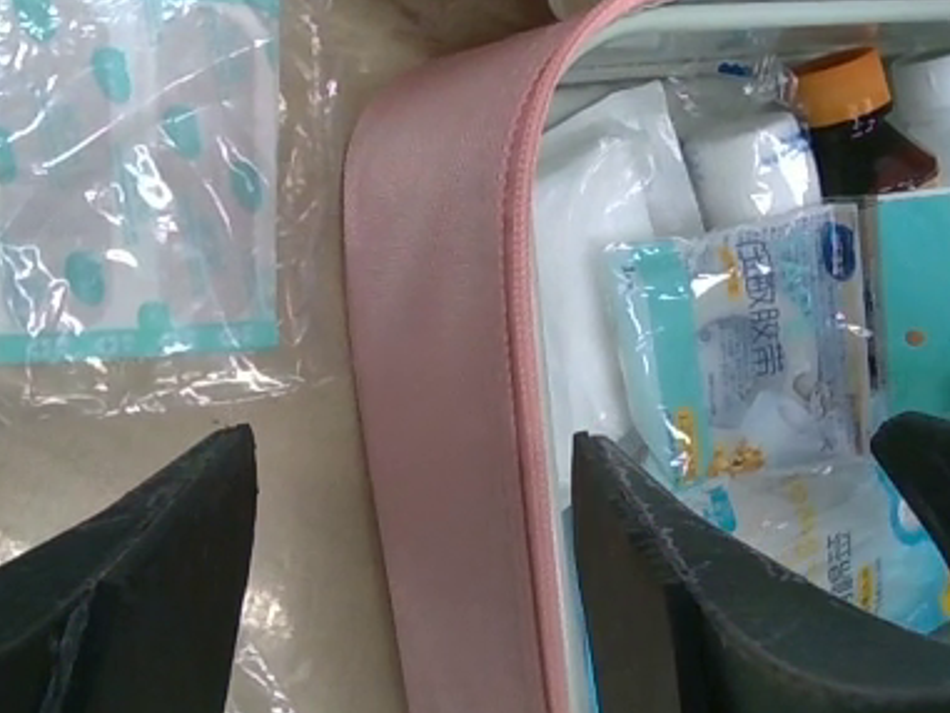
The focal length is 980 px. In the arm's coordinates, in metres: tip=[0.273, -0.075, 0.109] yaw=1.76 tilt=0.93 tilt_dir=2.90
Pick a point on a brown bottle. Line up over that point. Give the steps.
Brown bottle: at (844, 100)
Going straight down, the gripper lands at: (230, 382)
Error right in the image ≈ 0.165 m
Error up in the image ≈ 0.075 m
Image right, in the arm's axes = (cos(yaw), sin(yaw)) = (cos(1.76), sin(1.76)) = (-0.188, 0.982)
Image up, in the arm's axes = (-sin(yaw), cos(yaw)) = (-0.982, -0.188)
Move = error right * image right + error up * image up = 0.165 * (-0.188, 0.982) + 0.075 * (-0.982, -0.188) = (-0.105, 0.148) m
New position = tip + move = (0.273, -0.075) + (-0.105, 0.148) = (0.168, 0.073) m
Length of the move = sqrt((-0.105)^2 + 0.148^2) = 0.181 m
Lined up to begin with (within 0.02 m)? 0.181 >= 0.02, so no
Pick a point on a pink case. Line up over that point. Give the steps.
Pink case: at (440, 170)
Going straight down, the gripper lands at: (230, 382)
Error right in the image ≈ 0.027 m
Error up in the image ≈ 0.047 m
Image right, in the arm's axes = (cos(yaw), sin(yaw)) = (cos(1.76), sin(1.76)) = (-0.188, 0.982)
Image up, in the arm's axes = (-sin(yaw), cos(yaw)) = (-0.982, -0.188)
Move = error right * image right + error up * image up = 0.027 * (-0.188, 0.982) + 0.047 * (-0.982, -0.188) = (-0.051, 0.018) m
New position = tip + move = (0.273, -0.075) + (-0.051, 0.018) = (0.222, -0.057) m
Length of the move = sqrt((-0.051)^2 + 0.018^2) = 0.054 m
Lined up to begin with (within 0.02 m)? 0.054 >= 0.02, so no
